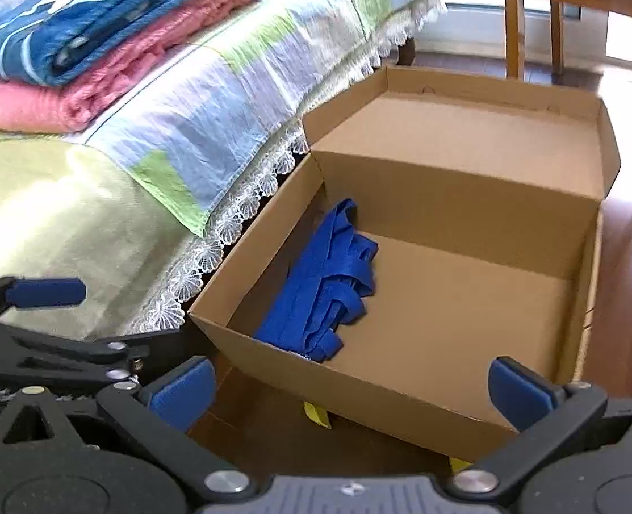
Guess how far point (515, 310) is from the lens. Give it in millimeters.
Somewhere near 354 mm.
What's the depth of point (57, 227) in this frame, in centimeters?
I'd estimate 30.9 cm.
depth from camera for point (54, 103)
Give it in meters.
0.383 m, roughly.
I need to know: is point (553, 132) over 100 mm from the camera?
yep
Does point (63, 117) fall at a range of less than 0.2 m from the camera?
nope
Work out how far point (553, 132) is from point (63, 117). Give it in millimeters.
Approximately 531 mm.
